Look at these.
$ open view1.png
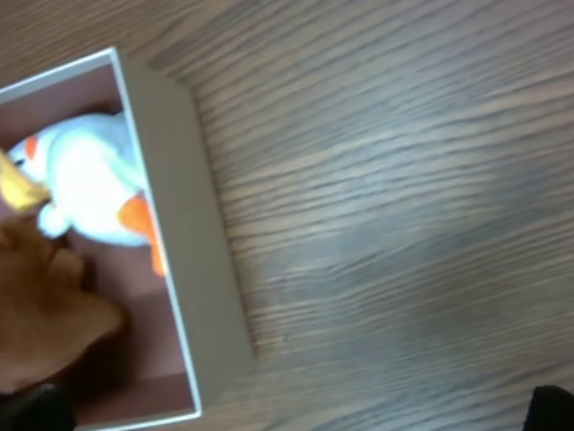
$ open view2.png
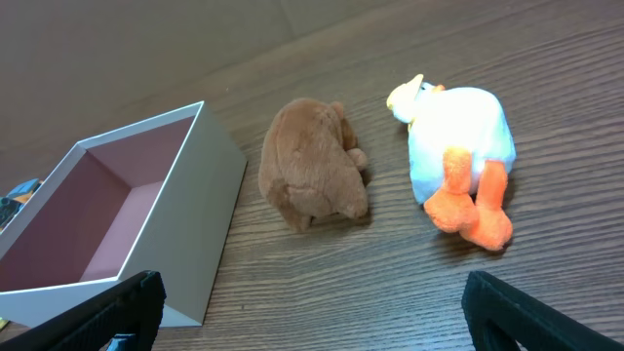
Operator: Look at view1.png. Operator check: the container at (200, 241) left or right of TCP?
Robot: left
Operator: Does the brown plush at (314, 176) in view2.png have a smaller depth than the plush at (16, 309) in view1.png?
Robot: yes
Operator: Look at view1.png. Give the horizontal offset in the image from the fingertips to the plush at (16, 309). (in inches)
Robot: left by 6.5 inches
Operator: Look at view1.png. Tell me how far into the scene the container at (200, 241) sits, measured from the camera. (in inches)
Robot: 11.1 inches
